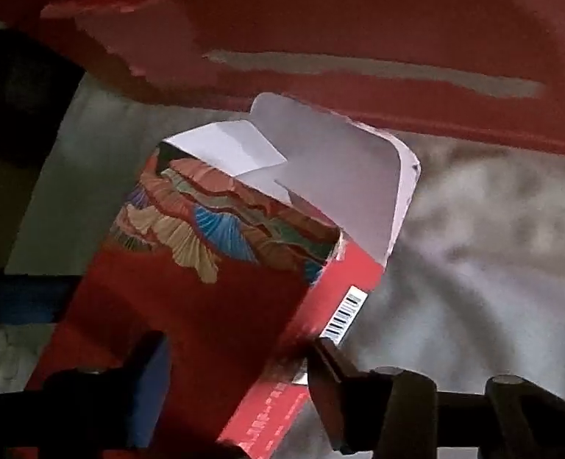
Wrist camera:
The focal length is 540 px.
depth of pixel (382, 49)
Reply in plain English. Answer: Around 16.4cm.
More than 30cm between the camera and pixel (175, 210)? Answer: no
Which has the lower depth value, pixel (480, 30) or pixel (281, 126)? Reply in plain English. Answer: Pixel (480, 30) is nearer.
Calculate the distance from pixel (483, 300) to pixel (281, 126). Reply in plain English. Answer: I'd say 9.9cm.
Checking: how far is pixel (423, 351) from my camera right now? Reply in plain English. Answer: I'd say 20.3cm.
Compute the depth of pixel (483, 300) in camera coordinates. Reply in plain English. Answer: It's roughly 19.7cm from the lens.
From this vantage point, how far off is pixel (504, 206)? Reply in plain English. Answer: It's about 20.2cm away.
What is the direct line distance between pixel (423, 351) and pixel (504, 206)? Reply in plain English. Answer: Looks like 6.4cm.
